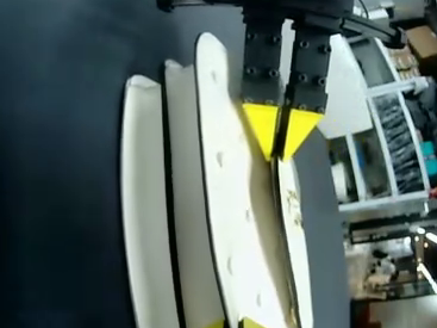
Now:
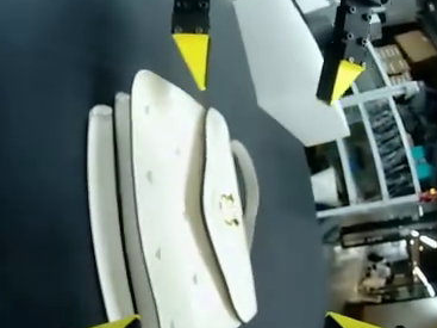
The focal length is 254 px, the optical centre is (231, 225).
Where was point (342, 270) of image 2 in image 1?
[348, 266]
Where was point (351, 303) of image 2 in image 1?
[356, 300]
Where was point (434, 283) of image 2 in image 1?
out of view
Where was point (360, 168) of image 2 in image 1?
[367, 164]
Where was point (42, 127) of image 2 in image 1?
[69, 91]
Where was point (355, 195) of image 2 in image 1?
[364, 190]
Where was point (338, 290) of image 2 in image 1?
[348, 286]
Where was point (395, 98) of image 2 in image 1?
[404, 93]
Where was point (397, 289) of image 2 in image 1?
[401, 285]
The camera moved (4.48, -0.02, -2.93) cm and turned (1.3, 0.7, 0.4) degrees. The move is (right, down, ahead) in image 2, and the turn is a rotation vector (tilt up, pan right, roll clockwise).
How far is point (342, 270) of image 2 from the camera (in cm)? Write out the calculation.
In image 1: (348, 266)
Lens distortion: too large to triangulate
Depth by eye ≈ 438.0 cm
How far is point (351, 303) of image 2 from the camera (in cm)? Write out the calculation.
In image 1: (356, 300)
Lens distortion: too large to triangulate
Depth by eye ≈ 416.7 cm
